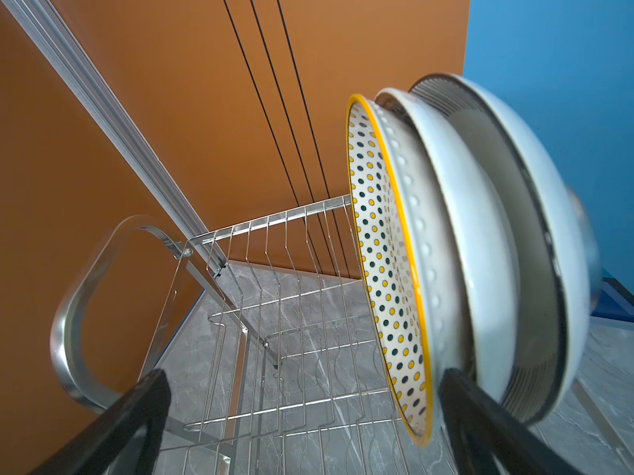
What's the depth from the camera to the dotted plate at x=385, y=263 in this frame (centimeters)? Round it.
23 centimeters
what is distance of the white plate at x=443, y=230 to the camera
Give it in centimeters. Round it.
10 centimeters
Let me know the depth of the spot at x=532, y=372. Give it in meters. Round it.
0.11 meters
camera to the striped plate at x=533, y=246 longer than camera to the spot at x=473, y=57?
No
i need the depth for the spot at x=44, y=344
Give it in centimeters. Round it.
46 centimeters
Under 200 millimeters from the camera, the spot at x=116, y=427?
Yes
